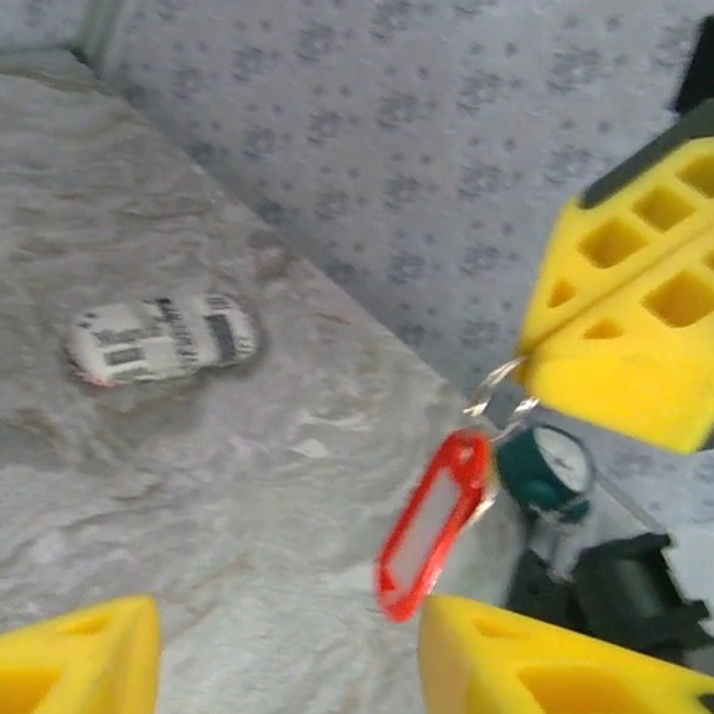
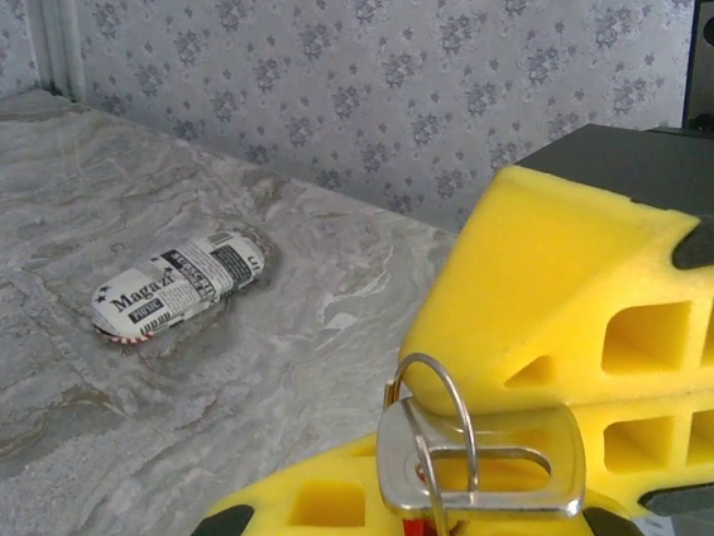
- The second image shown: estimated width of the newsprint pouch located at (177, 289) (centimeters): 6.4
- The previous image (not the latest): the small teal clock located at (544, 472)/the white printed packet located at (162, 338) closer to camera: white printed packet
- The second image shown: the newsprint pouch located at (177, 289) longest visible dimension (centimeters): 16.3
